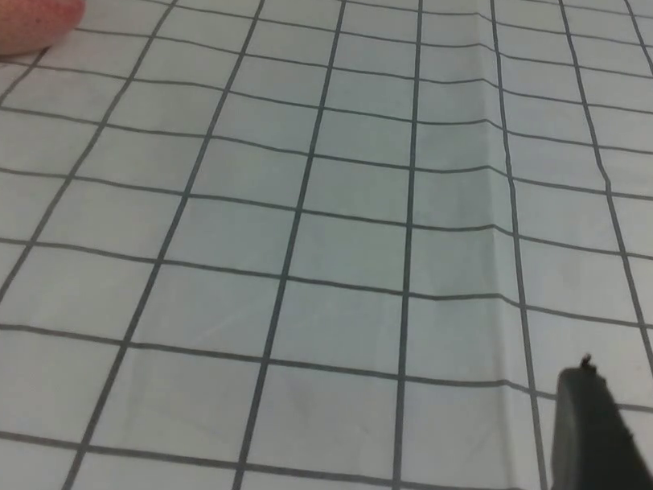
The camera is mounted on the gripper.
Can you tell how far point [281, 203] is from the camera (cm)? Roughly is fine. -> About 32 cm.
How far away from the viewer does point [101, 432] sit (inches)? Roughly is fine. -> It's about 9 in away.
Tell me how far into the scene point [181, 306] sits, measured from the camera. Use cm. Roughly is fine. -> Somewhere near 28 cm.
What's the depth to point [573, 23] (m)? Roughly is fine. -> It's about 0.46 m away.
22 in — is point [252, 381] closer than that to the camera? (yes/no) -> yes
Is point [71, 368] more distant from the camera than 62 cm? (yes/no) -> no
